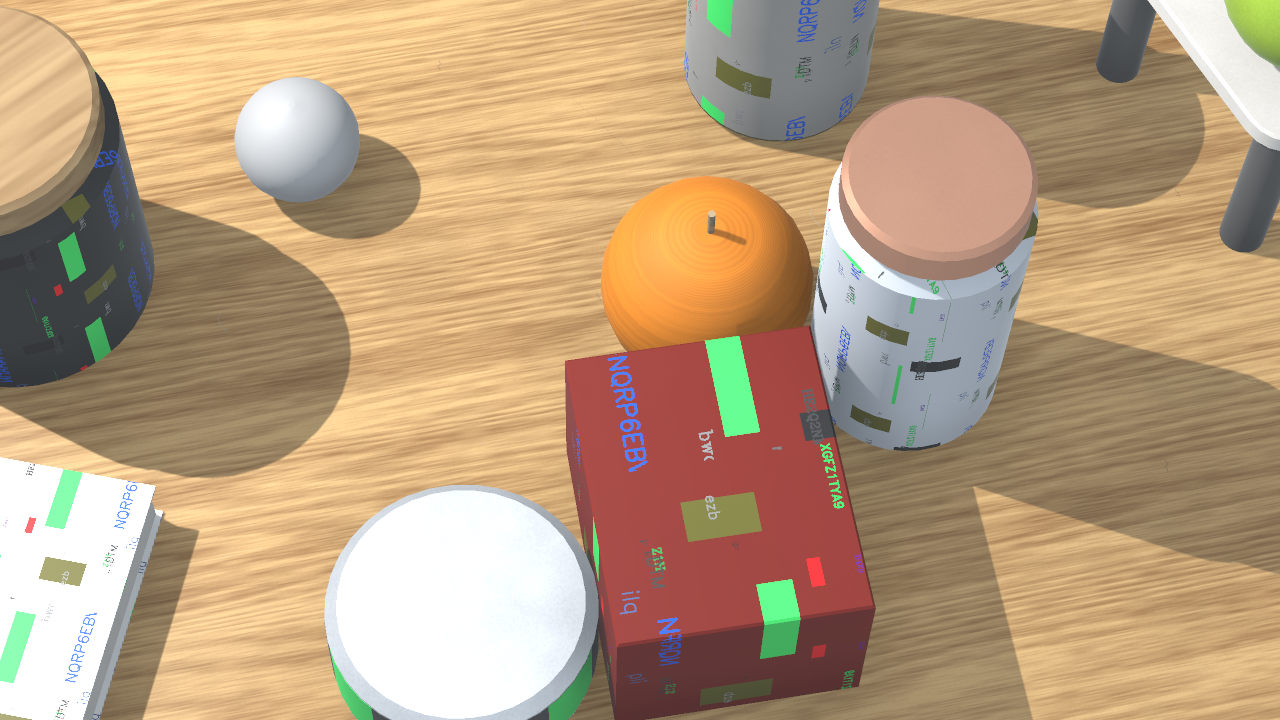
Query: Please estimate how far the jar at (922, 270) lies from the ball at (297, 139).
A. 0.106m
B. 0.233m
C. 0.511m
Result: B
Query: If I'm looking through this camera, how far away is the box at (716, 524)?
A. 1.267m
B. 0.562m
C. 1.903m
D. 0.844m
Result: D
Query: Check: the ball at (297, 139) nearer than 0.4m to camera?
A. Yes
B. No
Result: B
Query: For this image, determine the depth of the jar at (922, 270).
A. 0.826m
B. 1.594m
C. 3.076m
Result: A
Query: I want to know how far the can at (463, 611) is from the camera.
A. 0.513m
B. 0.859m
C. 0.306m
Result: B
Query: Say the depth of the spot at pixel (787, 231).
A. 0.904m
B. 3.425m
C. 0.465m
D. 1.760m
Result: A
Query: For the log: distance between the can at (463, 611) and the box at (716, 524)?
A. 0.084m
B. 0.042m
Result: A
